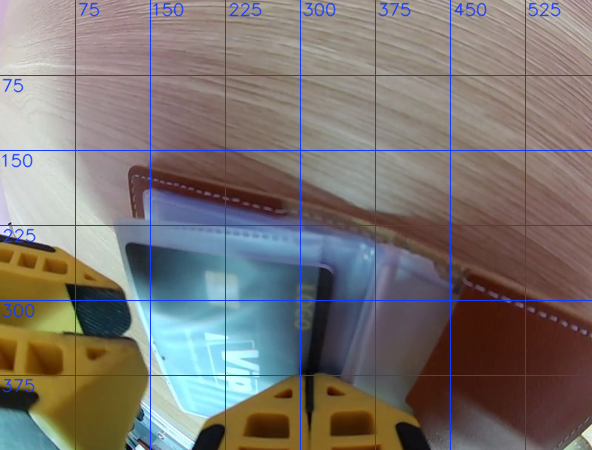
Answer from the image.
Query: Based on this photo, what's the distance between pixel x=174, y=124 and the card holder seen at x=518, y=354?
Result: 4.3 in
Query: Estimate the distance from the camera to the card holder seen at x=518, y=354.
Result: 2.2 in
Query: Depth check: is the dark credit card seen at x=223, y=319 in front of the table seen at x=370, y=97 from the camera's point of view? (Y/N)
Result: N
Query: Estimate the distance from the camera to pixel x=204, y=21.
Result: 2.4 in
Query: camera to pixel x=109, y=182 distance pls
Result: 4.2 in
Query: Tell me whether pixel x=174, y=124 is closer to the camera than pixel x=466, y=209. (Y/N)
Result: N
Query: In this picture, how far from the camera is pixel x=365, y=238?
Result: 2.7 in
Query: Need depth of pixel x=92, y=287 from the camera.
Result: 3.1 in
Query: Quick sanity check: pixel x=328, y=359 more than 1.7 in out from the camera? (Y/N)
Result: Y
